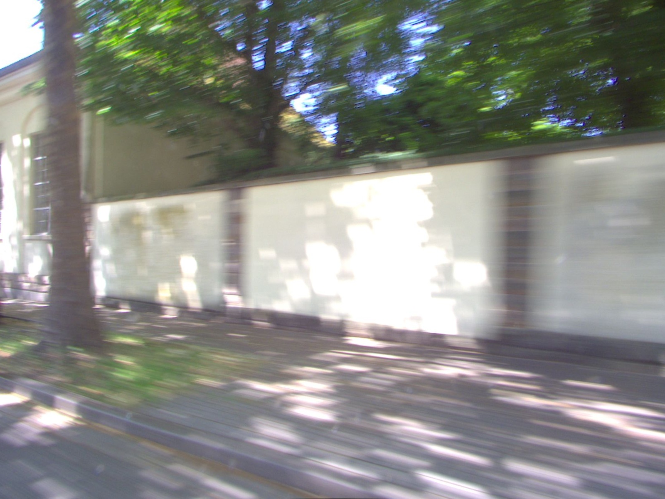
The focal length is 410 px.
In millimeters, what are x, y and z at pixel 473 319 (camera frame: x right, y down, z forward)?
(2025, 961, 5810)

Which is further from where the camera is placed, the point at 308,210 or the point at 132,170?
the point at 132,170

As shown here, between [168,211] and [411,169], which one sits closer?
[411,169]

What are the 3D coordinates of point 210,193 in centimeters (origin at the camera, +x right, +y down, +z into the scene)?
(-268, -118, 900)

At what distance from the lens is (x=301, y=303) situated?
7.56 metres

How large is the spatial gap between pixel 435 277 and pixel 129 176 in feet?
35.7

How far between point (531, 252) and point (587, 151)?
4.45 ft

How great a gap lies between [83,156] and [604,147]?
6.73 meters

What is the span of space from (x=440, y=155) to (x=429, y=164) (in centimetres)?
19

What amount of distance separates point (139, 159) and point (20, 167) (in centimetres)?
446

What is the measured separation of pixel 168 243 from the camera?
32.1 feet

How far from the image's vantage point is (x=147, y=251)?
1024cm

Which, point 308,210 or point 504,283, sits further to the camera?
point 308,210

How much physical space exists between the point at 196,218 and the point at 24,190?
8.86m

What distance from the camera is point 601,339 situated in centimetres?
494

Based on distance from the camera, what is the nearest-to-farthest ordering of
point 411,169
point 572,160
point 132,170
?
1. point 572,160
2. point 411,169
3. point 132,170

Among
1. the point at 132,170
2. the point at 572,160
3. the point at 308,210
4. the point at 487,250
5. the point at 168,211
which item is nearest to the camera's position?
the point at 572,160

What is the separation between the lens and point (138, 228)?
10431mm

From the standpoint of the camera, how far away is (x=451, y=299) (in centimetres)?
598

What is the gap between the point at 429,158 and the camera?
6.14 m

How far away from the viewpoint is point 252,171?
866 cm

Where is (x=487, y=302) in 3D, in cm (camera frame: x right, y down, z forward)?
(219, 72, 571)

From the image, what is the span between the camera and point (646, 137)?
4.70m
